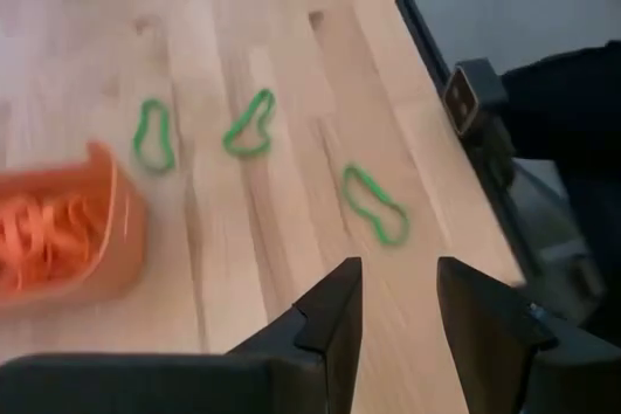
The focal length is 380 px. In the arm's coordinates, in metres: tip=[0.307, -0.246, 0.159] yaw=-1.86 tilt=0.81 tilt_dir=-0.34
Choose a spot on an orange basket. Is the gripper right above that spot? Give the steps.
Orange basket: at (102, 281)
Where the gripper would land: (369, 349)
Error right in the image ≈ -0.167 m
Error up in the image ≈ 0.036 m
Image right, in the arm's axes = (cos(yaw), sin(yaw)) = (cos(-1.86), sin(-1.86)) = (-0.285, -0.958)
Image up, in the arm's axes = (-sin(yaw), cos(yaw)) = (0.958, -0.285)
Move = error right * image right + error up * image up = -0.167 * (-0.285, -0.958) + 0.036 * (0.958, -0.285) = (0.082, 0.150) m
Target = tip + move = (0.307, -0.246) + (0.082, 0.150) = (0.389, -0.096) m
Length of the move = sqrt(0.082^2 + 0.150^2) = 0.171 m
Lined up (within 0.02 m)? 0.171 >= 0.02, so no
